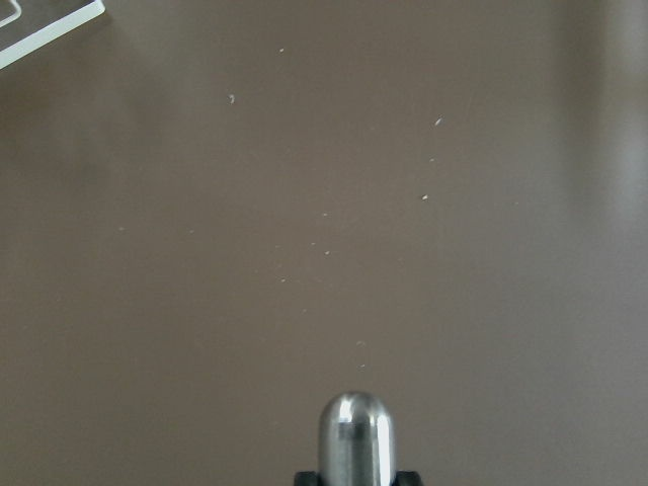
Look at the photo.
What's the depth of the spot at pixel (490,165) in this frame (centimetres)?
37.6 cm.
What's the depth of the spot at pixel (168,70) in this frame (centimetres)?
36.6 cm.
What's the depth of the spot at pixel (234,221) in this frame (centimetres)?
35.0 cm.
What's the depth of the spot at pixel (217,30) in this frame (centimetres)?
37.5 cm.
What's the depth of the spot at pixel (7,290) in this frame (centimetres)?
32.7 cm.
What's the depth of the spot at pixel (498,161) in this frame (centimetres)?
37.7 cm.
